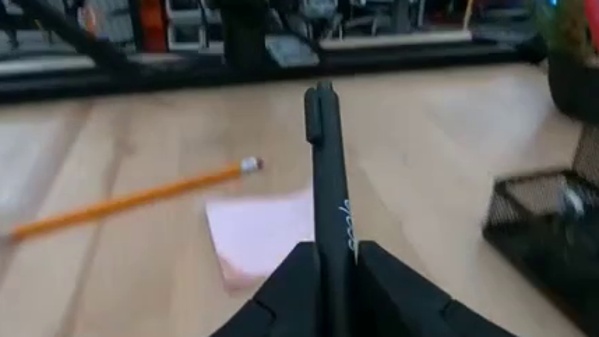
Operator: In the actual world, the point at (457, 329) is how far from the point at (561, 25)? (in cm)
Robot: about 43.1 cm
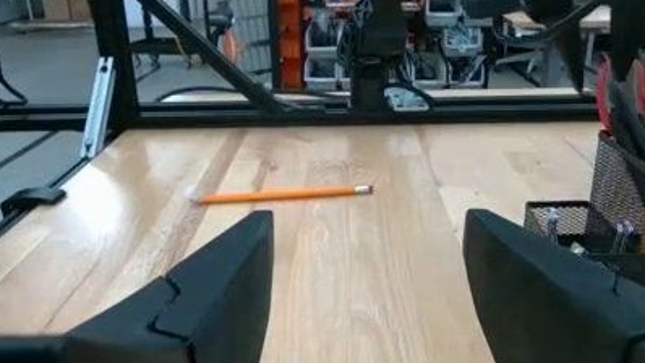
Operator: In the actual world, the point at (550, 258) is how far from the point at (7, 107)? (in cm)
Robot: about 89.2 cm
